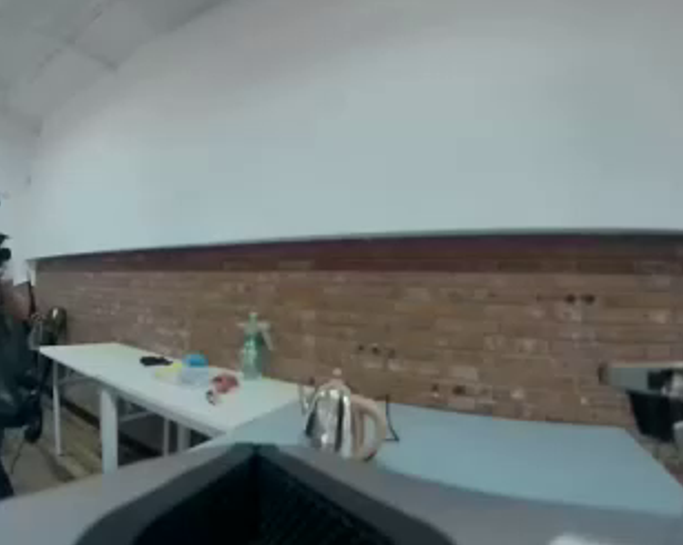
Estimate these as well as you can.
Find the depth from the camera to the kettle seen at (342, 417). 0.72m
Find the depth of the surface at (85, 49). 1.78m
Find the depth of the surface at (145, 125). 1.79m
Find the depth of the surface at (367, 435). 0.73m
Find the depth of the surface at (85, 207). 1.93m
